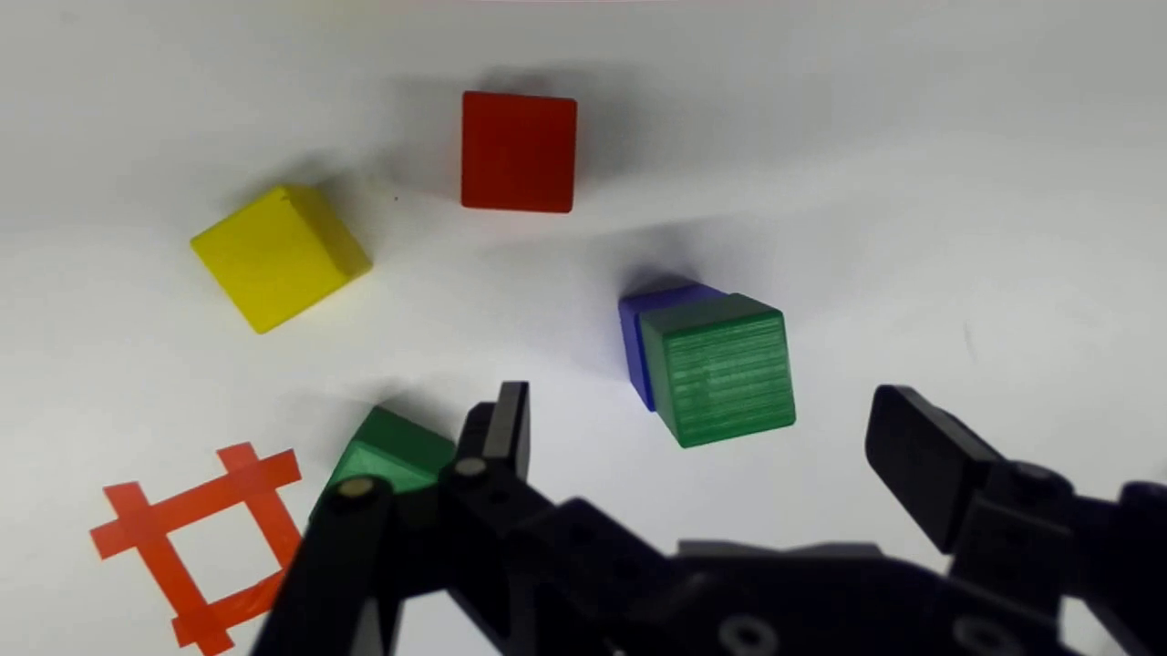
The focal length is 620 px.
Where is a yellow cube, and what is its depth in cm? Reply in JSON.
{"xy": [281, 253], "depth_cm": 27.2}
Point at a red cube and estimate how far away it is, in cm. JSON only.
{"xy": [516, 126], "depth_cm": 27.2}
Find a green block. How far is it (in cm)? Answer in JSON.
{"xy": [715, 338], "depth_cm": 24.4}
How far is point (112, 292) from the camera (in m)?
0.315
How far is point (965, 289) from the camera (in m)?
0.361
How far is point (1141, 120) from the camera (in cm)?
35.2
